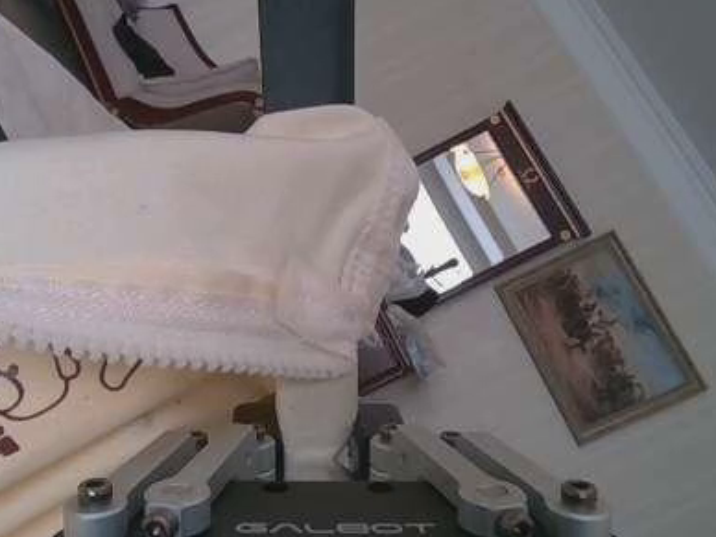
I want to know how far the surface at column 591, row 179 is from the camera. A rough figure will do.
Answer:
362 centimeters
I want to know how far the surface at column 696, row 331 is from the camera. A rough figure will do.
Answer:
347 centimeters
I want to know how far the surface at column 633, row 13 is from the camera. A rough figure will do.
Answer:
343 centimeters
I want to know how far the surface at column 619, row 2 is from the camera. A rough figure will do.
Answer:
350 centimeters
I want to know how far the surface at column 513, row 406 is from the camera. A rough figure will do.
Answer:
348 centimeters
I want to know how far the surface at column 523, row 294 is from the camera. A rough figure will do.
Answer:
354 centimeters
